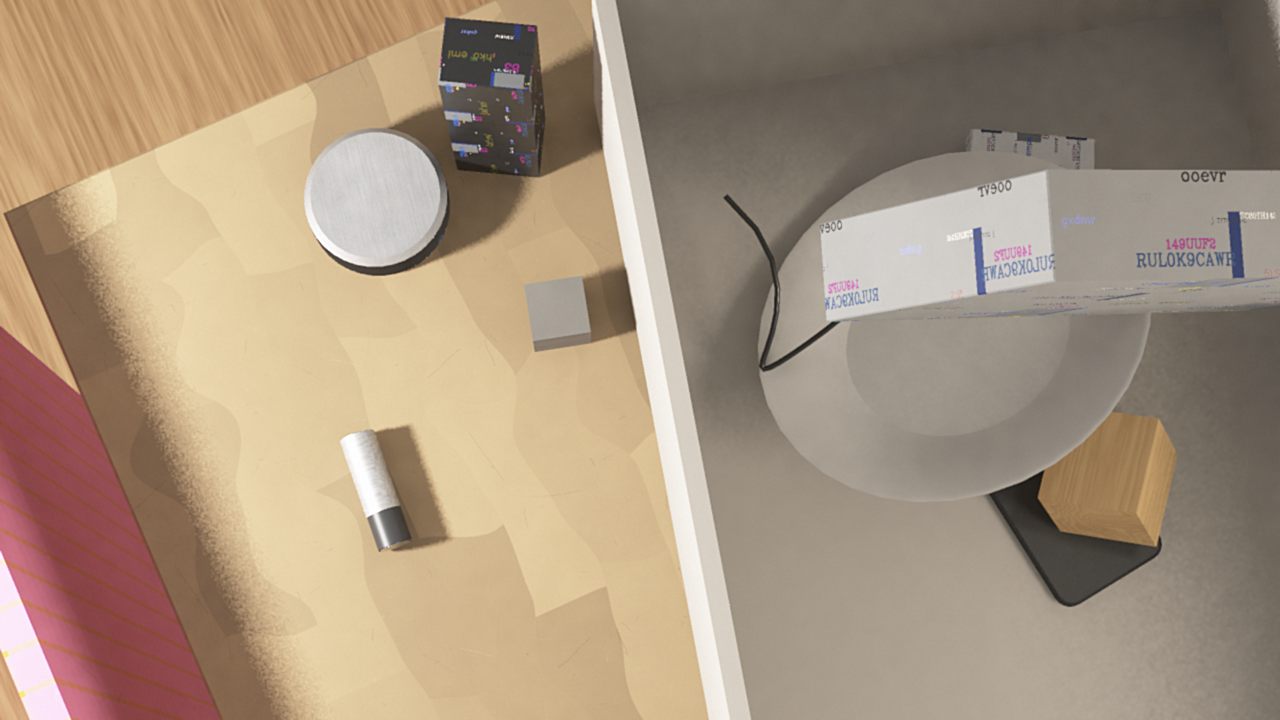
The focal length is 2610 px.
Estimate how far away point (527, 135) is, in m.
1.493
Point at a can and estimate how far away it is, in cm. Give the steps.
Pixel: (377, 201)
Edge pixels: (354, 132), (400, 272)
Span in the image = √((400 − 354)² + (272 − 132)²) = 147 px
True span ≈ 8.8 cm
Distance = focal length × true span / span in the image = 2610 × 8.8 / 147 = 156.2 cm
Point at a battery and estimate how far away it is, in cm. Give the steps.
Pixel: (376, 490)
Edge pixels: (355, 432), (396, 547)
Span in the image = √((396 − 355)² + (547 − 432)²) = 122 px
True span ≈ 7.2 cm
Distance = focal length × true span / span in the image = 2610 × 7.2 / 122 = 154.0 cm
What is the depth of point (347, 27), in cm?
231.5
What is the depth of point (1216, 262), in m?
1.234
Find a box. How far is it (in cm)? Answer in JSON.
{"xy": [1062, 248], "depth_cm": 119.3}
